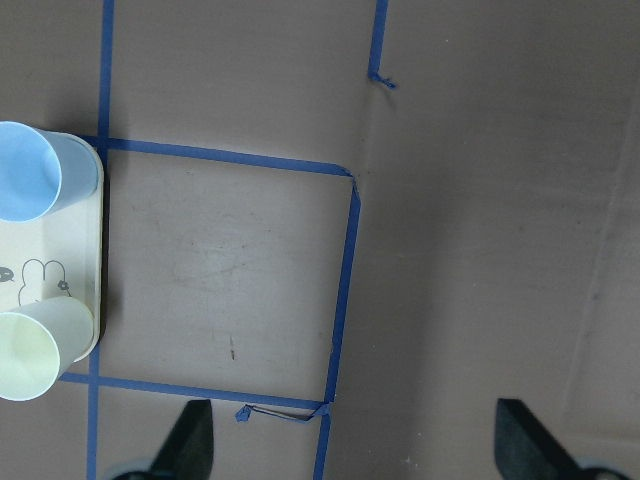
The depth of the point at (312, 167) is forty-three centimetres.
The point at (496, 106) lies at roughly forty-two centimetres from the camera.
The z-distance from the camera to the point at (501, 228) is forty-four centimetres.
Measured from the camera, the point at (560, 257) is forty-five centimetres away.
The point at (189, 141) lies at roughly forty-three centimetres from the camera.
